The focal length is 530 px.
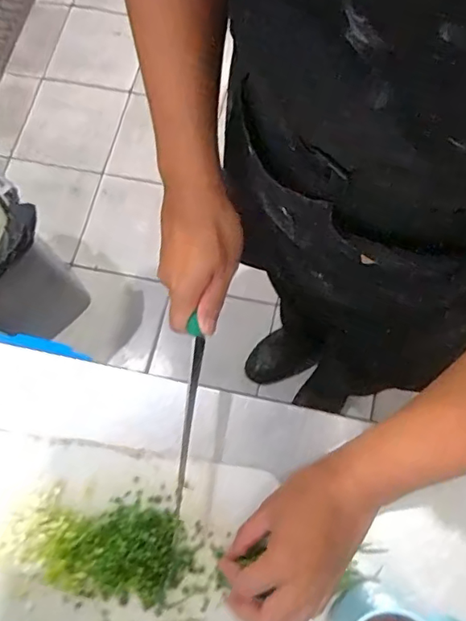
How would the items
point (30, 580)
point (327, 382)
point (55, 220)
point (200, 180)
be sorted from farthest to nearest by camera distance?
1. point (55, 220)
2. point (327, 382)
3. point (30, 580)
4. point (200, 180)

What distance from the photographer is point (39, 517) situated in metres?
0.525

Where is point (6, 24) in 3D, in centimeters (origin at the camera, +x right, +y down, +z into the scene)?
(-78.9, -101.4, 193.4)

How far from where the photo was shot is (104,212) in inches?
62.10

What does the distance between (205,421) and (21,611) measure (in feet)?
0.778

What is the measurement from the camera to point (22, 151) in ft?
5.349

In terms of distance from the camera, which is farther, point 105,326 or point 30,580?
point 105,326

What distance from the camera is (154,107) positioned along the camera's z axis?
1.472 ft

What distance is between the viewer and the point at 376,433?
0.429 m

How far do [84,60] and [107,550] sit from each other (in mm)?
1664

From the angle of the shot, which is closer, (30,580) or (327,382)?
(30,580)

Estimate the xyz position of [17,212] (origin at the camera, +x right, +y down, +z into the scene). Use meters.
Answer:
(-0.434, -0.202, 1.122)

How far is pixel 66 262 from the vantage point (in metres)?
1.550

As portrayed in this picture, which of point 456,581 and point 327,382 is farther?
point 327,382

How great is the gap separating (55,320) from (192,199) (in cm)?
109.7

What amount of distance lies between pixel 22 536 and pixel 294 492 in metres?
0.267

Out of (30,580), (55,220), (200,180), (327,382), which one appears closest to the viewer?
(200,180)

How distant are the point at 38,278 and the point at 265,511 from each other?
3.956 ft

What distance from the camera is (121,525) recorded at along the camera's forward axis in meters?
0.517

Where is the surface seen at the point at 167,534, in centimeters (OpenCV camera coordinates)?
(-5.9, 21.0, 50.7)

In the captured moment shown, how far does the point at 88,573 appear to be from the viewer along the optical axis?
0.505 m

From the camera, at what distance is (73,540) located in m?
0.514

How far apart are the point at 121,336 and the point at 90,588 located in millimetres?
979
